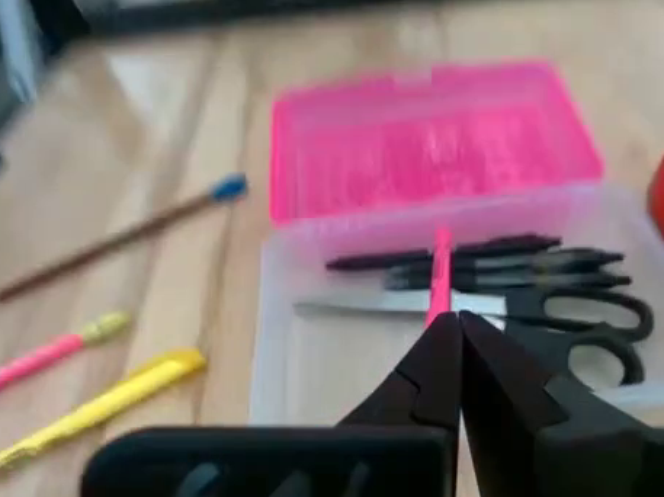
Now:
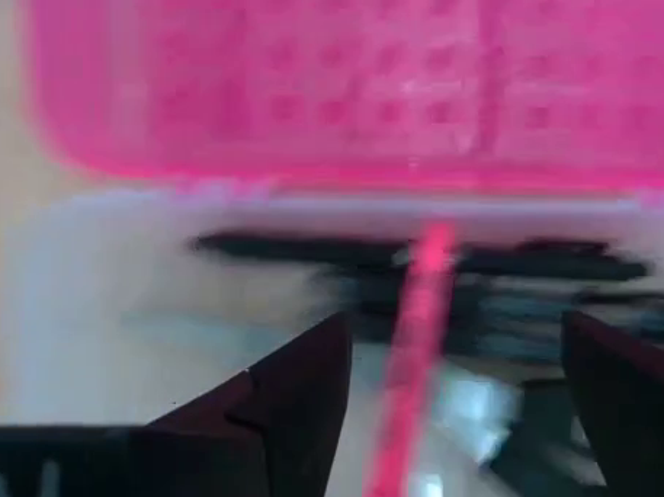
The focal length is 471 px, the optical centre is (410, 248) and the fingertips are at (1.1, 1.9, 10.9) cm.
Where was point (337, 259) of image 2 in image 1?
[397, 261]
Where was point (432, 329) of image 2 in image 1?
[449, 291]
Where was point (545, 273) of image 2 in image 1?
[505, 253]
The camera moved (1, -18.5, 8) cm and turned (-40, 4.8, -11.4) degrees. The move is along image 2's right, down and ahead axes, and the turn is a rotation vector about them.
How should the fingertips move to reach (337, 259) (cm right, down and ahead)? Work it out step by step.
In image 1: (397, 261)
Lens distortion: small
Corrected for the turn = (397, 261) rotated by (40, -4.8, 11.4) degrees = (384, -133)
Shift in y = -133 - 259 = -392 px
Pixels from centre = -133 - 248 = -381 px
Depth = (focal length * move down - pixels from centre * move ahead) / shift = (471 * (-18.5) - (-381) * 8) / (-392) = (-8713.5 - (-3048)) / (-392) = -5665.5 / (-392) = 14.5 cm
Right of the camera = (x - centre x) * depth / focal length = (337 - 410) * 14.5 / 471 = -2.2 cm
Down from the camera = (y - centre y) * depth / focal length = (259 - 248) * 14.5 / 471 = 0.3 cm
From the fingertips = (right, down, depth) - fingertips = (-2.2, 0.3, 14.5) - (1.1, 1.9, 10.9) = (-3.3, -1.6, 3.6) cm
Between the fingers? no
